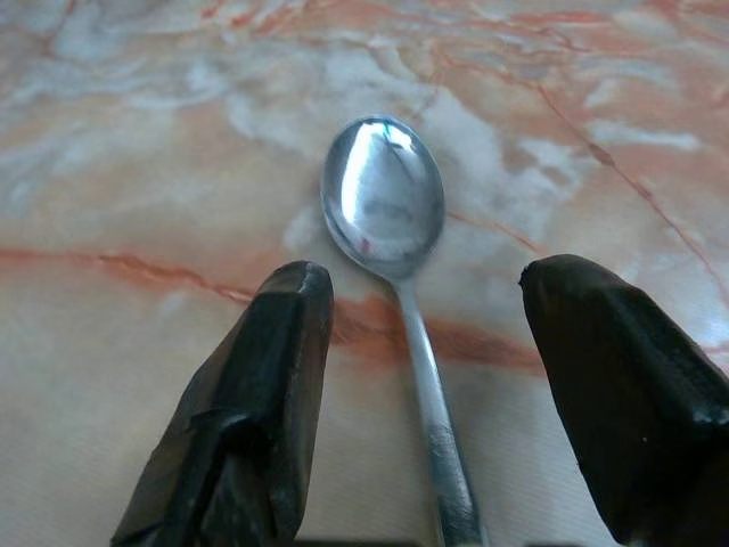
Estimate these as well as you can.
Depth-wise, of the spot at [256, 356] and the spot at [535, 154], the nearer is the spot at [256, 356].
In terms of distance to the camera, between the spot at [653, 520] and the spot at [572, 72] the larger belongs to the spot at [572, 72].
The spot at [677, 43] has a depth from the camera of 20.3 cm.
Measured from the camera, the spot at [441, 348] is 12.8 cm away.
